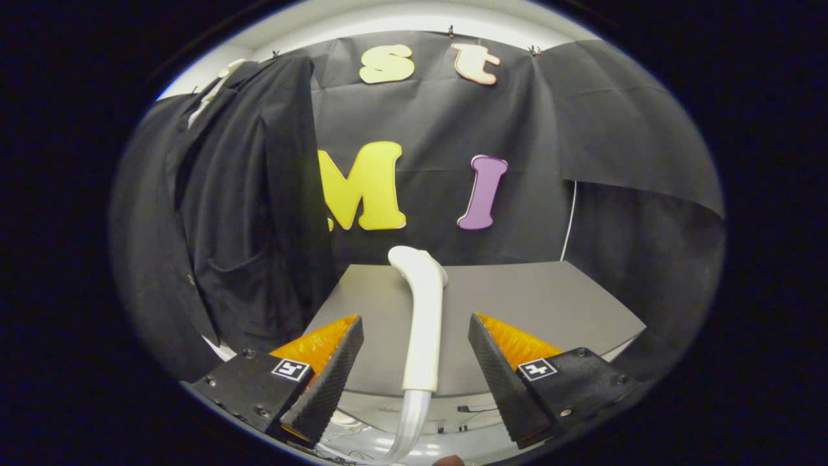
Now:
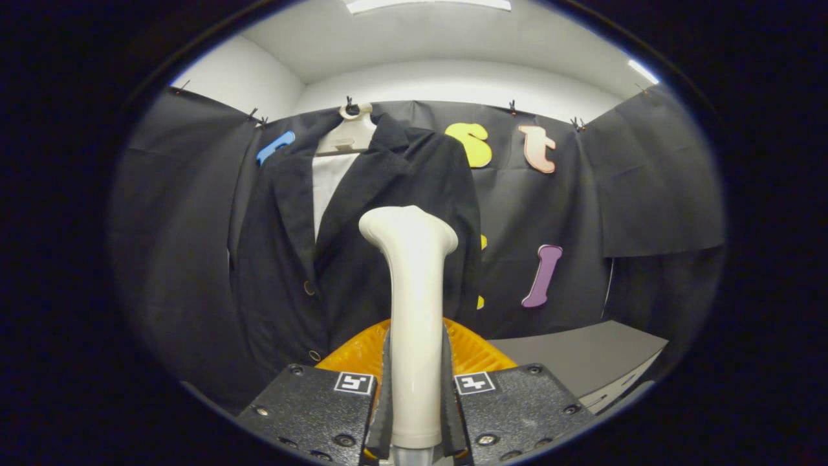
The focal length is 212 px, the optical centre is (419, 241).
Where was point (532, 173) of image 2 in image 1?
[463, 83]
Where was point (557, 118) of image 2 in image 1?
[509, 43]
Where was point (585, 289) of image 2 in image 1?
[541, 214]
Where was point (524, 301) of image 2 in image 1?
[460, 221]
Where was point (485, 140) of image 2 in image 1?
[408, 56]
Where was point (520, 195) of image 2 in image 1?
[447, 103]
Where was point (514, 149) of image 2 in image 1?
[444, 62]
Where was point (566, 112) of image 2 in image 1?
[522, 42]
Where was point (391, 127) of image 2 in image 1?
[249, 71]
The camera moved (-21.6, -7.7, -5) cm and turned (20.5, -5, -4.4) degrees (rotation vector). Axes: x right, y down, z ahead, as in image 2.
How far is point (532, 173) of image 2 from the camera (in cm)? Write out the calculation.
In image 1: (463, 83)
Lens distortion: too large to triangulate
Depth by eye ≈ 74.9 cm
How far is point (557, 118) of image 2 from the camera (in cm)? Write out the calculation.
In image 1: (509, 43)
Lens distortion: too large to triangulate
Depth by eye ≈ 80.7 cm
